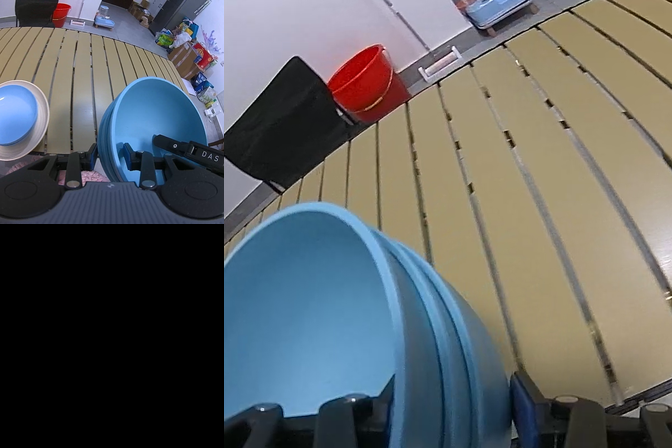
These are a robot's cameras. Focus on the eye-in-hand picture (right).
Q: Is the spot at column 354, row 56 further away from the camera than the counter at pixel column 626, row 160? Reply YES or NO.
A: YES.
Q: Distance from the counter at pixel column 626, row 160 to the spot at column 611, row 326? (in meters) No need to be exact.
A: The distance is about 0.14 m.
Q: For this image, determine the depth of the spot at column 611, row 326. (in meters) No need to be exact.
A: I'd estimate 0.23 m.
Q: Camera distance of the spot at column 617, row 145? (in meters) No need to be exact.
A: Approximately 0.31 m.
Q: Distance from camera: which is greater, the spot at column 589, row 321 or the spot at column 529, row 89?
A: The spot at column 529, row 89 is the farther one.
